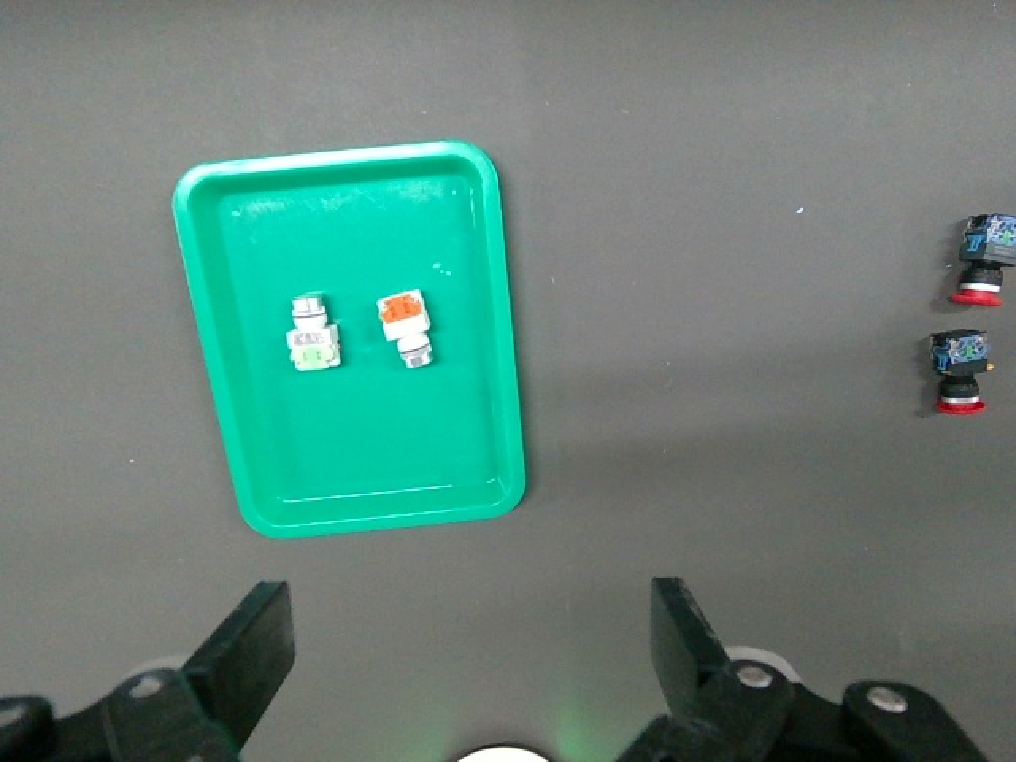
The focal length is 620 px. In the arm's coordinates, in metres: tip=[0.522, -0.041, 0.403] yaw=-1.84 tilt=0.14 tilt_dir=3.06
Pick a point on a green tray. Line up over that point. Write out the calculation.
Green tray: at (372, 443)
Where the gripper would land: (488, 360)
Offset right in the image ≈ -0.111 m
Offset up in the image ≈ -0.078 m
Image right, in the arm's axes = (cos(yaw), sin(yaw)) = (cos(-1.84), sin(-1.84)) = (-0.266, -0.964)
Image up, in the arm's axes = (-sin(yaw), cos(yaw)) = (0.964, -0.266)
Move = offset right * image right + offset up * image up = -0.111 * (-0.266, -0.964) + (-0.078) * (0.964, -0.266) = (-0.046, 0.128) m
Goal = tip + move = (0.522, -0.041) + (-0.046, 0.128) = (0.476, 0.087) m
Length of the move = sqrt((-0.046)^2 + 0.128^2) = 0.136 m
Already lined up (within 0.02 m)? 0.136 >= 0.02, so no
